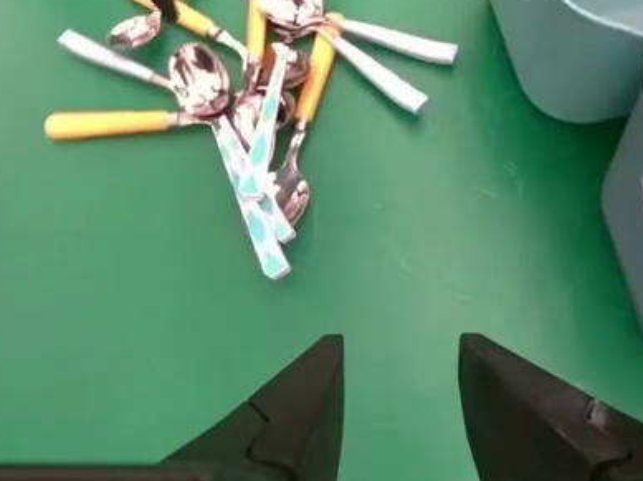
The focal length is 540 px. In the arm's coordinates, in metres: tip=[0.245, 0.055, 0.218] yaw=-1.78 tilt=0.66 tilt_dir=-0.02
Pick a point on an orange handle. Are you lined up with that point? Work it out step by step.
Orange handle: pixel (106, 124)
Where the gripper would land if it went straight down: (422, 399)
Offset right in the picture ≈ -0.223 m
Offset up in the picture ≈ 0.196 m
Picture right, in the arm's axes = (cos(yaw), sin(yaw)) = (cos(-1.78), sin(-1.78)) = (-0.208, -0.978)
Picture up, in the arm's axes = (-sin(yaw), cos(yaw)) = (0.978, -0.208)
Move = offset right · picture right + offset up · picture up = -0.223 · (-0.208, -0.978) + 0.196 · (0.978, -0.208) = (0.238, 0.177) m
Target = tip + move = (0.245, 0.055) + (0.238, 0.177) = (0.483, 0.232) m
Distance to move = √(0.238² + 0.177²) = 0.297 m
Lined up (within 0.02 m)? 0.297 ≥ 0.02, so no
